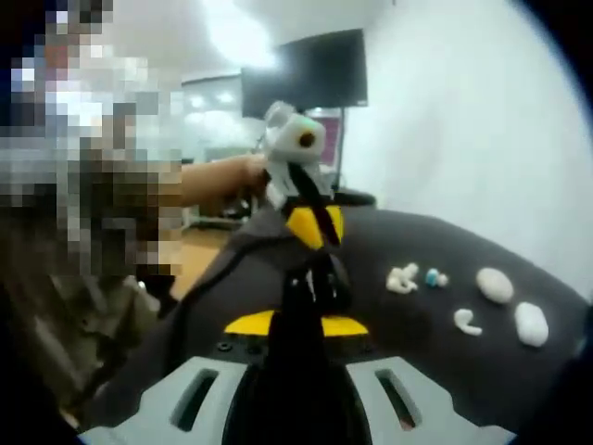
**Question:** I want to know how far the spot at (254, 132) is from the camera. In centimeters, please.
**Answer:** 246.1

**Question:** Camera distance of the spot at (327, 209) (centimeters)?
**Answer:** 23.1

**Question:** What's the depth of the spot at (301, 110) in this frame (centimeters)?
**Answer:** 72.4

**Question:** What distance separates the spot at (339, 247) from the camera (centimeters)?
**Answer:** 27.9

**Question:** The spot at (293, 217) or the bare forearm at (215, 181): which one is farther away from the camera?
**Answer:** bare forearm at (215, 181)

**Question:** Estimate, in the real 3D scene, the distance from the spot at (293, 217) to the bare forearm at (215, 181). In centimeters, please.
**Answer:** 15.7

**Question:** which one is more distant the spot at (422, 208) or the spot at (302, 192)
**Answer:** spot at (422, 208)

